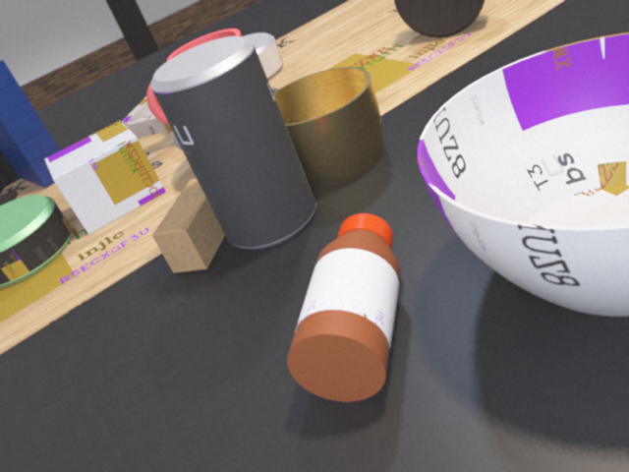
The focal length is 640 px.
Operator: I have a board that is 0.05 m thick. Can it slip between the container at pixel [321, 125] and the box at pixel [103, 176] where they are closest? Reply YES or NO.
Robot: YES
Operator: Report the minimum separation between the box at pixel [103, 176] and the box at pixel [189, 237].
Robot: ~0.08 m
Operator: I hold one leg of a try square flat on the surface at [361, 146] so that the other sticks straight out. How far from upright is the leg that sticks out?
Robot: ~83 deg
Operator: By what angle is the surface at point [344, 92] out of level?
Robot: ~87 deg
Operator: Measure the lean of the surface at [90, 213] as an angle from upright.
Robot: ~0 deg
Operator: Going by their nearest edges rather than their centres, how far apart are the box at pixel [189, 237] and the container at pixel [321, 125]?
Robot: ~0.04 m
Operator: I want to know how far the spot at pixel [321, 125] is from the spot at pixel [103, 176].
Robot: ~0.20 m
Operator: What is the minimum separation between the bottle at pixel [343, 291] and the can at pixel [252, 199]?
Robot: ~0.06 m
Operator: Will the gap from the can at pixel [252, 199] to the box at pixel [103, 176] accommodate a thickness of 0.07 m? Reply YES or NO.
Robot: YES
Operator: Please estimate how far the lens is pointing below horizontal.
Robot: ~32 deg
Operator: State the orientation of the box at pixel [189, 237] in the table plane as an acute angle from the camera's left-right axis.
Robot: ~76 deg
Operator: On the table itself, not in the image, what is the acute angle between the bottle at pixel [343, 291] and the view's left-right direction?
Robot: ~78 deg
